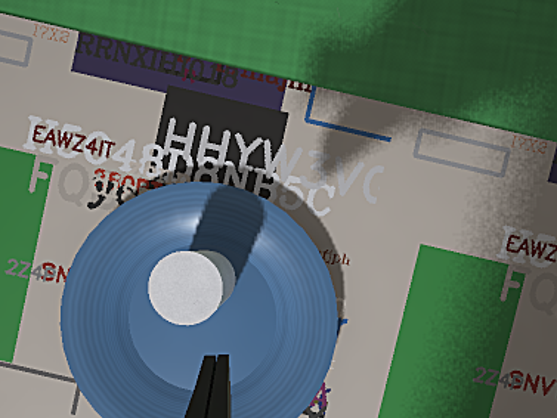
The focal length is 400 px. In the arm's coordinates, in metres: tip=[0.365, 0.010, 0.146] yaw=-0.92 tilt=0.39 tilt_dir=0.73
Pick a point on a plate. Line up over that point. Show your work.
Plate: at (250, 327)
Spot straight below the gripper: (245, 317)
Offset right in the picture ≈ 0.003 m
Offset up in the picture ≈ -0.005 m
Picture right, in the arm's axes = (cos(yaw), sin(yaw)) = (cos(-0.92), sin(-0.92)) = (0.606, -0.796)
Picture up, in the arm's axes = (-sin(yaw), cos(yaw)) = (0.796, 0.606)
Move = offset right × picture right + offset up × picture up = 0.003 × (0.606, -0.796) + (-0.005) × (0.796, 0.606) = (-0.002, -0.005) m
Goal = tip + move = (0.365, 0.010) + (-0.002, -0.005) = (0.363, 0.005) m
Distance to move = √((-0.002)² + (-0.005)²) = 0.005 m
Lined up before the move (within 0.02 m)? 0.005 < 0.02, so yes
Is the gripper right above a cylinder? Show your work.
Cylinder: at (191, 285)
Spot straight below the gripper: (245, 317)
Offset right in the picture ≈ -0.018 m
Offset up in the picture ≈ 0.023 m
Picture right, in the arm's axes = (cos(yaw), sin(yaw)) = (cos(-0.92), sin(-0.92)) = (0.606, -0.796)
Picture up, in the arm's axes = (-sin(yaw), cos(yaw)) = (0.796, 0.606)
Move = offset right × picture right + offset up × picture up = -0.018 × (0.606, -0.796) + 0.023 × (0.796, 0.606) = (0.007, 0.028) m
Goal = tip + move = (0.365, 0.010) + (0.007, 0.028) = (0.372, 0.038) m
Distance to move = √(0.007² + 0.028²) = 0.029 m
Lined up (within 0.02 m)? 0.029 ≥ 0.02, so no
